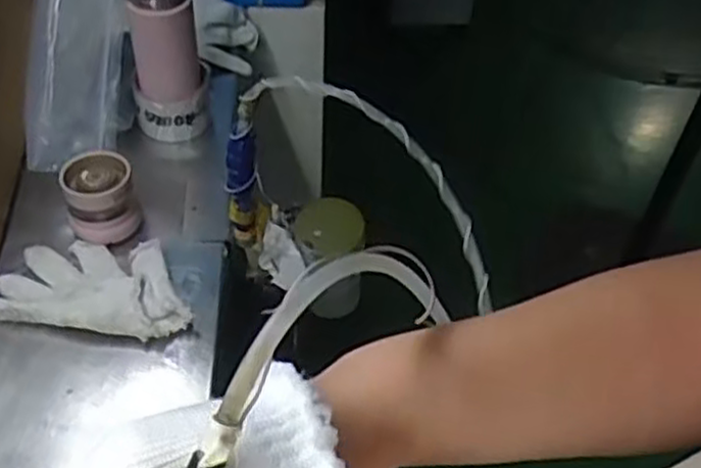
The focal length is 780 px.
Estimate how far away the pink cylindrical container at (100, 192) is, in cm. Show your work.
Opposite edges: (87, 151), (109, 245)
Actual span ~ 9.3 cm
Span in pixels = sqrt((109 - 87)**2 + (245 - 151)**2) = 97 px
Distance = focal length * actual span / span in pixels = 780 * 9.3 / 97 = 74.8 cm
